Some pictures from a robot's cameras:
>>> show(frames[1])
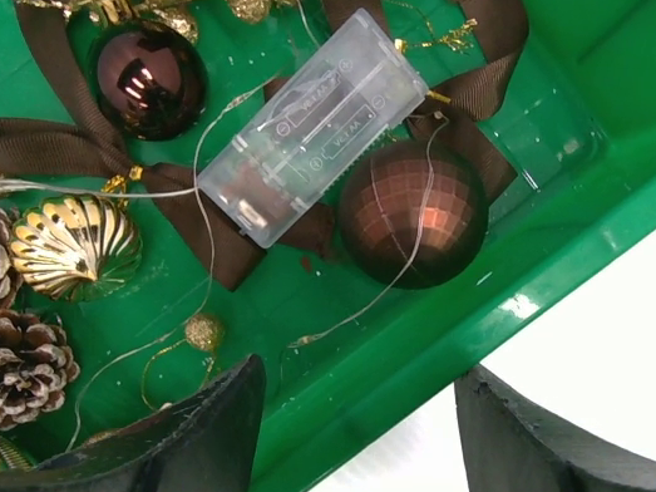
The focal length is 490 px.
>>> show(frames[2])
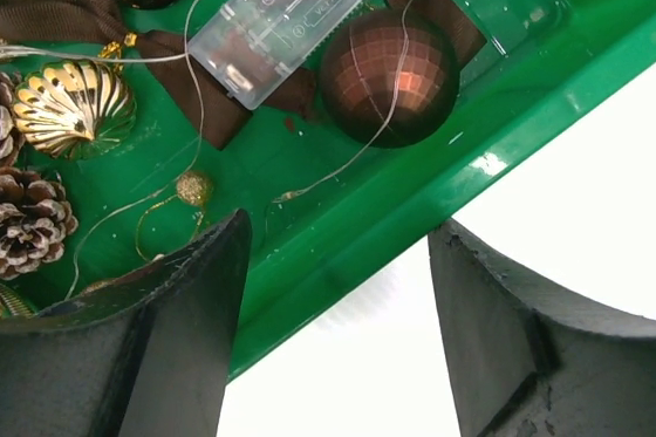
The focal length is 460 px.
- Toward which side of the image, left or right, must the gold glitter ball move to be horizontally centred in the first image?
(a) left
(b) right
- b
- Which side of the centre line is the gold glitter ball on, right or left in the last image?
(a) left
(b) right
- a
